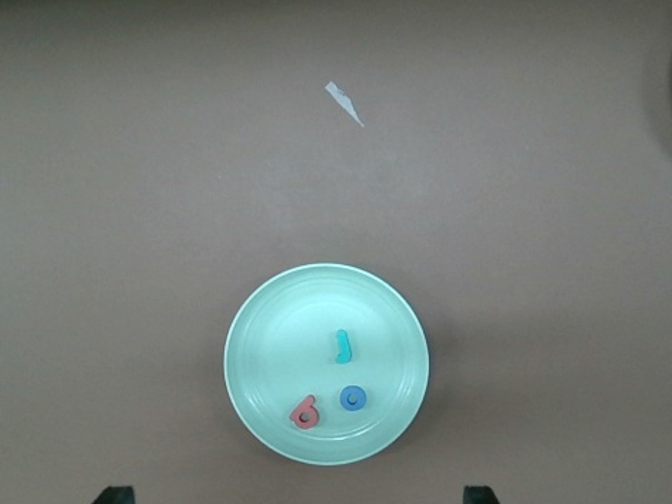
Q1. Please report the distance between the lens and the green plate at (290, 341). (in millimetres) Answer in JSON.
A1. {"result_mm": 548}

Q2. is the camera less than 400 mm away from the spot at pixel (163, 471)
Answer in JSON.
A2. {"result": false}

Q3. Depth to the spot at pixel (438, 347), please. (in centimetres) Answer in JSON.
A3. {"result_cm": 54.7}

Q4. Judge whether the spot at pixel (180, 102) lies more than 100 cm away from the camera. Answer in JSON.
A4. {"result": false}

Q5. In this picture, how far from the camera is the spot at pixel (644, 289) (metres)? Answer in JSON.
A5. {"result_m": 0.539}

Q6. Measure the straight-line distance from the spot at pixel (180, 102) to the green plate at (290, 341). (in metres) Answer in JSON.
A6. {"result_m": 0.260}

